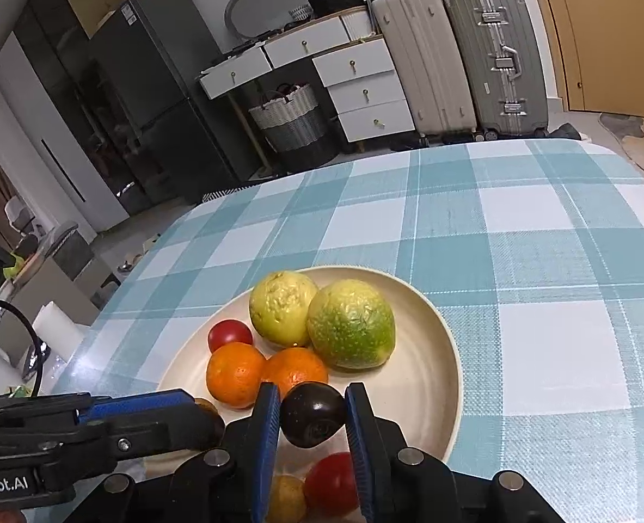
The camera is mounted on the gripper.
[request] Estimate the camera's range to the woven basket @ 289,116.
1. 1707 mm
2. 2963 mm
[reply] 1.
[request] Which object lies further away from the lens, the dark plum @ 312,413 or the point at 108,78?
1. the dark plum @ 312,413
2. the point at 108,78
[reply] 2.
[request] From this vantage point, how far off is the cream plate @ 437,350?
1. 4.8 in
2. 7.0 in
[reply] 2.
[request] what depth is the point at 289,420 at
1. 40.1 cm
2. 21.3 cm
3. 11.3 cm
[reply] 3.
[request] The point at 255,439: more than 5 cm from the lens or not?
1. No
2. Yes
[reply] 2.
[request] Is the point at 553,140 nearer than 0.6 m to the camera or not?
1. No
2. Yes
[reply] 2.
